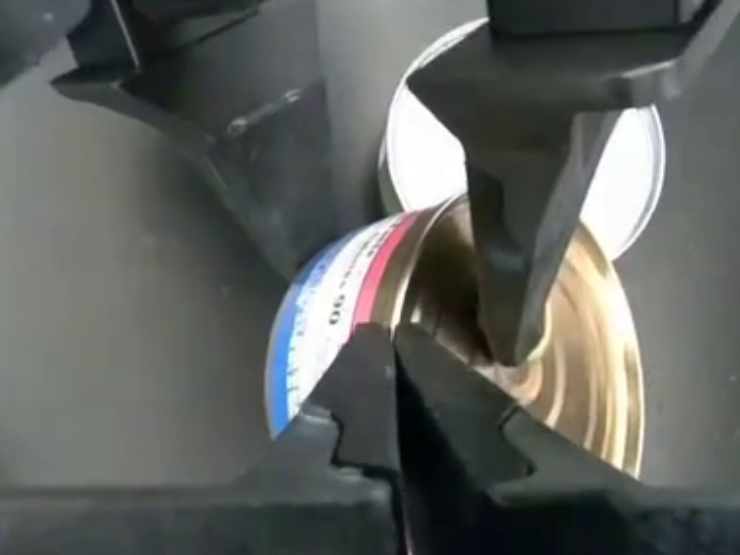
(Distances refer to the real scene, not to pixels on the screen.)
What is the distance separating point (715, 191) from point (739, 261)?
0.026 m

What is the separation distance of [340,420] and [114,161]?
7.14 inches

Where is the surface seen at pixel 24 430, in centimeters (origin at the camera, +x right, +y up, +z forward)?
(-11.6, -5.2, 20.7)

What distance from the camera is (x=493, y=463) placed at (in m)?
0.064

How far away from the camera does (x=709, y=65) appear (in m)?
0.244

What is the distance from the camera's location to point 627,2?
0.074 meters

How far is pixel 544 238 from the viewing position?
106 mm

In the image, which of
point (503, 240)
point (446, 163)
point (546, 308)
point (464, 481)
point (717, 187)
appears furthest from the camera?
point (717, 187)

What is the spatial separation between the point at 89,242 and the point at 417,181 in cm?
11.6

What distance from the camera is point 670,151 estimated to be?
9.40 inches

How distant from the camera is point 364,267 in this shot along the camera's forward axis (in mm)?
121

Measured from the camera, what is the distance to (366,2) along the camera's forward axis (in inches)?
9.24

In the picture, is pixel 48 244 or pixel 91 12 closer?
pixel 91 12

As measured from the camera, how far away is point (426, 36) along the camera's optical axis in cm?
23.5

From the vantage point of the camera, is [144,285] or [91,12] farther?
[144,285]

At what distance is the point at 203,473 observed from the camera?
210mm

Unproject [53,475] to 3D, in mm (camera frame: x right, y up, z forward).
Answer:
(-105, -66, 206)

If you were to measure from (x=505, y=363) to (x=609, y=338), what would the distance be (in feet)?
0.084

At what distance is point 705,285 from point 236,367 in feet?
0.547

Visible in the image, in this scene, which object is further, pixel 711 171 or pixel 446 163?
pixel 711 171

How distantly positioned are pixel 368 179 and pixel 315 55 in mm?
81

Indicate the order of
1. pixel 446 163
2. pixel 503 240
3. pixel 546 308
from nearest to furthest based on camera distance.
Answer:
pixel 503 240 < pixel 546 308 < pixel 446 163

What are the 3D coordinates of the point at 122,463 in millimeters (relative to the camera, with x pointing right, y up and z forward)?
(-83, -62, 209)
